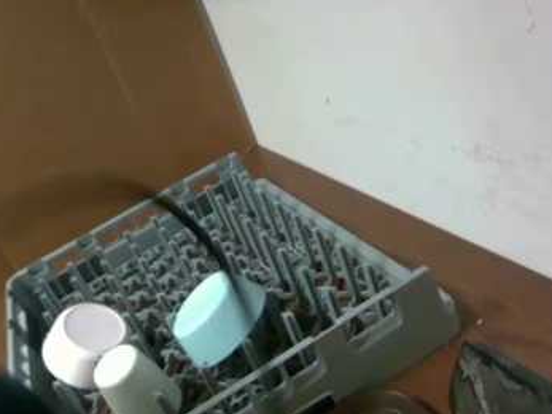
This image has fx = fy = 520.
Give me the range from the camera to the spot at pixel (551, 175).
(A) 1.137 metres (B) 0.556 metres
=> B
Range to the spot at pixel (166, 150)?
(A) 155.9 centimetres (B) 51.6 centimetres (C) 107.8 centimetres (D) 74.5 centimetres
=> C
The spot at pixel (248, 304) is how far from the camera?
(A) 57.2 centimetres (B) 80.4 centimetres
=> A
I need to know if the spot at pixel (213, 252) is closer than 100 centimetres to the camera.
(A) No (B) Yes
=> B
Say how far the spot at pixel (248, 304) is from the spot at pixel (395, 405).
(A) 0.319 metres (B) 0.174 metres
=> B
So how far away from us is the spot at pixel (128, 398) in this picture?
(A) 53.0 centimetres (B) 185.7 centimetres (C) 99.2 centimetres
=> A
